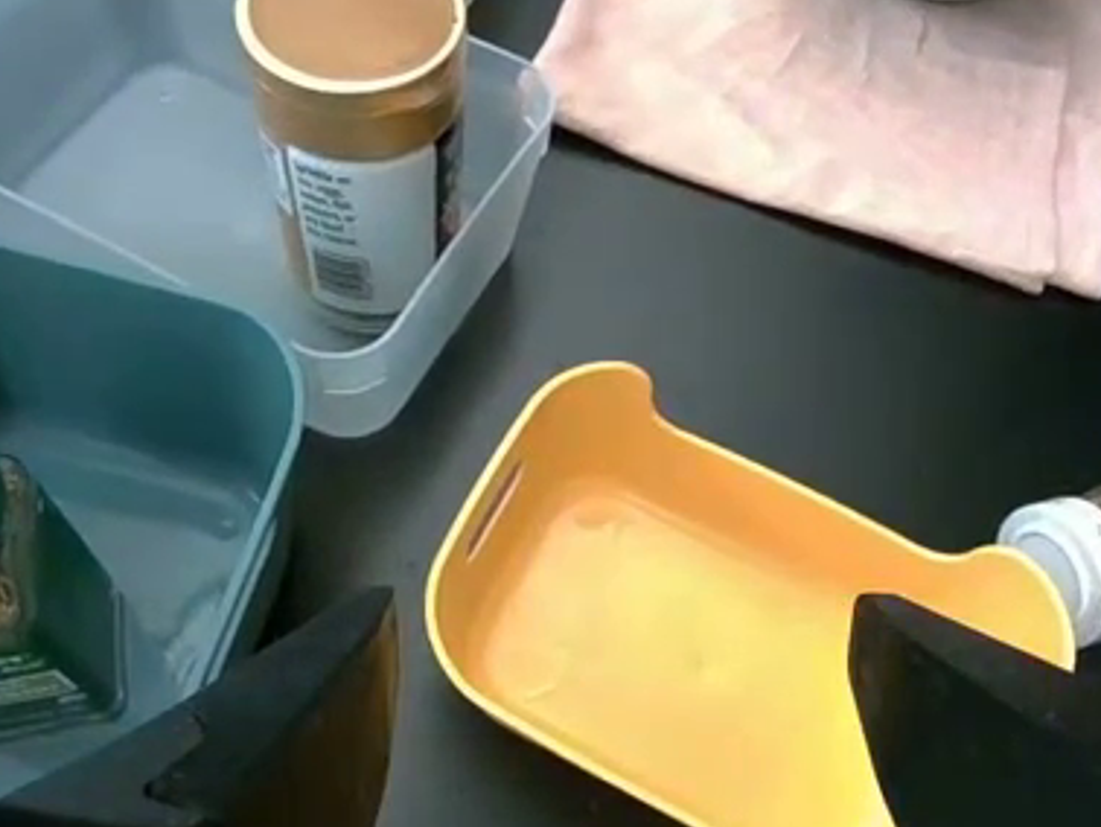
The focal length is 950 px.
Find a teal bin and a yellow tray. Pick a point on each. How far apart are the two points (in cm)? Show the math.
Teal bin: pixel (112, 380), depth ≈ 27.6 cm
Yellow tray: pixel (648, 572), depth ≈ 29.8 cm
Difference across the image ≈ 17.0 cm
Depth difference = 29.8 - 27.6 = 2.2 cm
Straight-line distance = √(difference across the image² + depth difference²) = √(17.0² + 2.2²) = 17.1 cm
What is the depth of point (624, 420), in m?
0.277
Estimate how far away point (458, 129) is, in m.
0.266
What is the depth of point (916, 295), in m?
0.356
